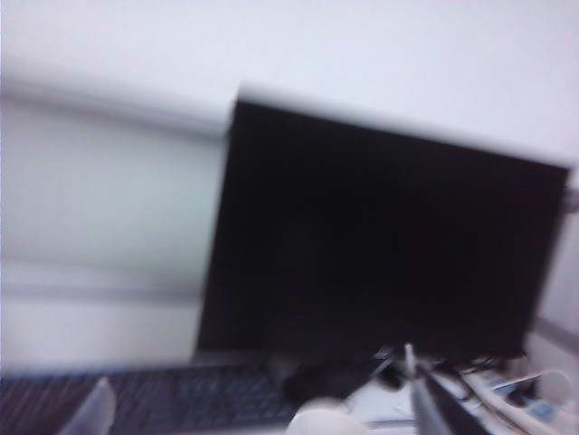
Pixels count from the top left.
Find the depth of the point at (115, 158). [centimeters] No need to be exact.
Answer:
59 cm
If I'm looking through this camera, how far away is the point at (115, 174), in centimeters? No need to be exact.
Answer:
60 cm
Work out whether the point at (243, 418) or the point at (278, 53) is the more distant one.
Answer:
the point at (278, 53)
